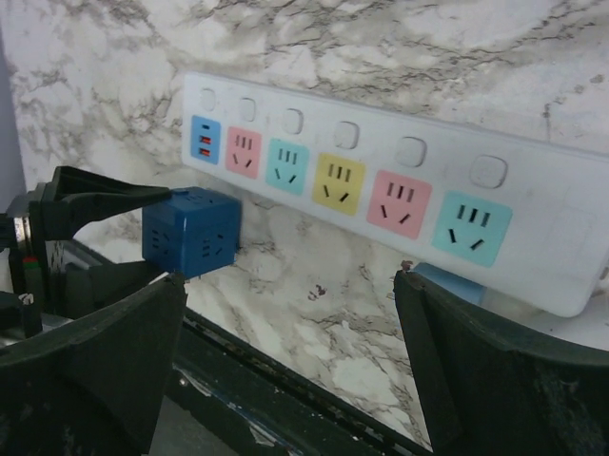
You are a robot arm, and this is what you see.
Q: If arms enter from the left and right edges of the photo and the nearer arm always does the grasp, should the right arm take the blue cube at pixel (190, 231)? Return JSON.
A: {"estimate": "no"}
Q: If my eyes are on the blue cube at pixel (190, 231) and I'm where the camera is, should I glance right or left to spot the strip at pixel (381, 185)? Return JSON.
A: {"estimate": "right"}
